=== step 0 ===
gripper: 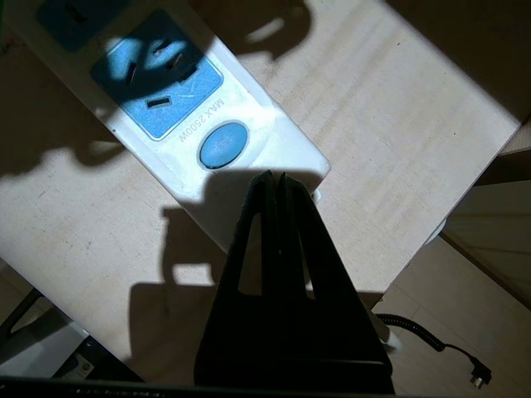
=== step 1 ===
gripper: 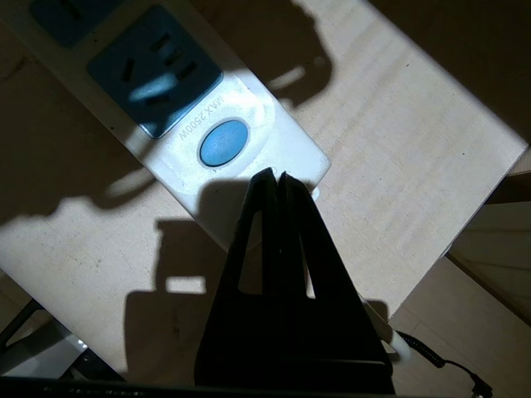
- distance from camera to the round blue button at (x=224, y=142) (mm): 140
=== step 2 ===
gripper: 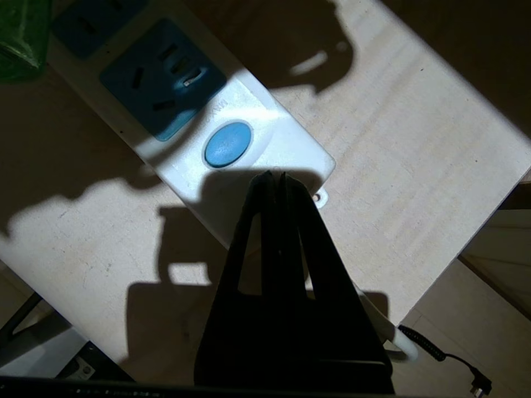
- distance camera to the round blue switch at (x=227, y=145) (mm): 138
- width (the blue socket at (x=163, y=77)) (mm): 37
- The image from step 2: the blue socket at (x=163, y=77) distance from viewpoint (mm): 144
